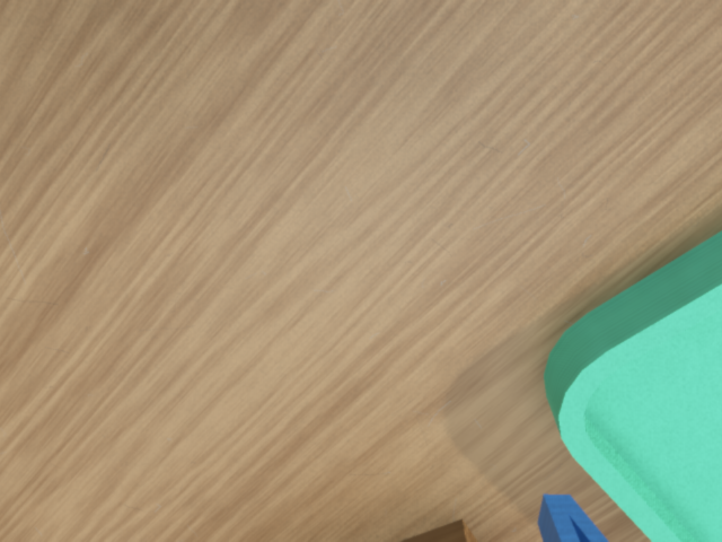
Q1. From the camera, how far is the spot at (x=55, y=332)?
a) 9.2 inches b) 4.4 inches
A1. a)

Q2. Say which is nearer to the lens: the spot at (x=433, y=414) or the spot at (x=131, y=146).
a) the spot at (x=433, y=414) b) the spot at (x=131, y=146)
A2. b)

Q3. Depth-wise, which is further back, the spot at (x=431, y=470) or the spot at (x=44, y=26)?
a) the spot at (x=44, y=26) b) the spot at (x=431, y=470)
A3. b)

